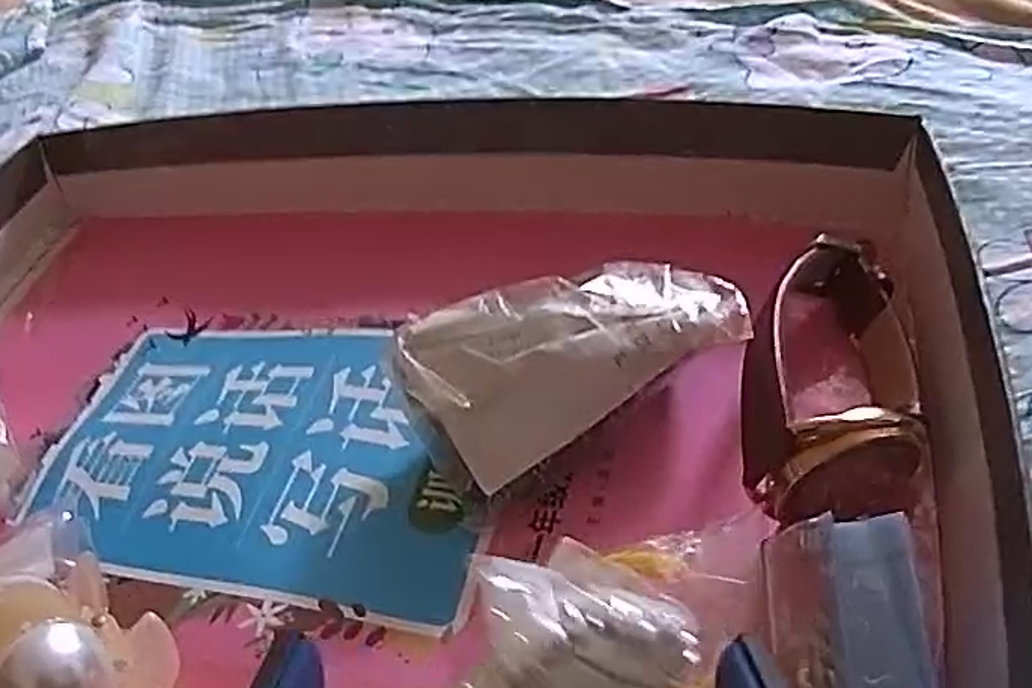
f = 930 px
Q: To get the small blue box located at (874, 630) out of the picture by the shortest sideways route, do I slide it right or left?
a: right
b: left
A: a
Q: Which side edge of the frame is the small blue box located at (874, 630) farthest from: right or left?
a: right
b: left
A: b
